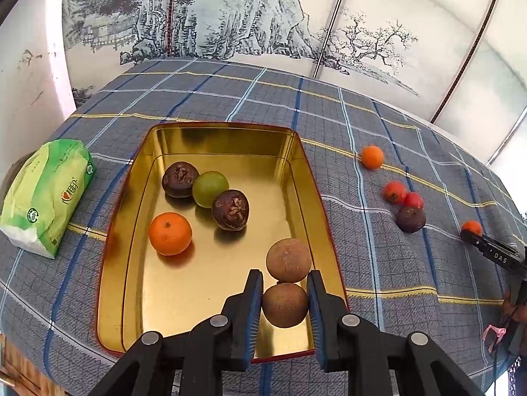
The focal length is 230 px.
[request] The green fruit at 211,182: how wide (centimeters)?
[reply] ~3.7 centimeters
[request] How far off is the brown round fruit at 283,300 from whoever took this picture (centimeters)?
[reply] ~9.9 centimeters
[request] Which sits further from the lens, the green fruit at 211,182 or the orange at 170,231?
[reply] the green fruit
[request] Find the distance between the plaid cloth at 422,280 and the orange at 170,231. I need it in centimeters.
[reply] ~25.5 centimeters
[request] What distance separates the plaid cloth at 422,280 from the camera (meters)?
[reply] ~0.214 meters
